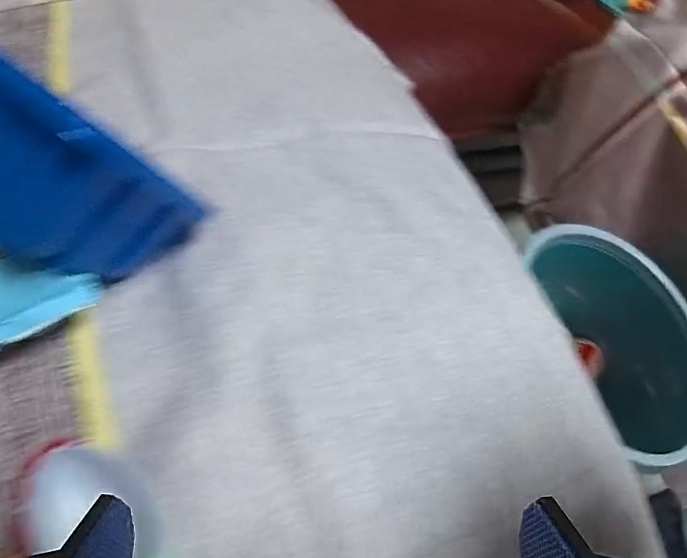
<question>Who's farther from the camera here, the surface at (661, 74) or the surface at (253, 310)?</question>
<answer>That would be the surface at (661, 74).</answer>
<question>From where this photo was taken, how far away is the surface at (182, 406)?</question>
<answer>Its depth is about 0.221 m.</answer>
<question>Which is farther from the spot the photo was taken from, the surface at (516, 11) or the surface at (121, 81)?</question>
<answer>The surface at (516, 11) is farther.</answer>
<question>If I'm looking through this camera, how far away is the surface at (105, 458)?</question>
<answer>I'd estimate 0.197 m.</answer>
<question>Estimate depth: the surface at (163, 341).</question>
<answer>Approximately 0.237 m.</answer>
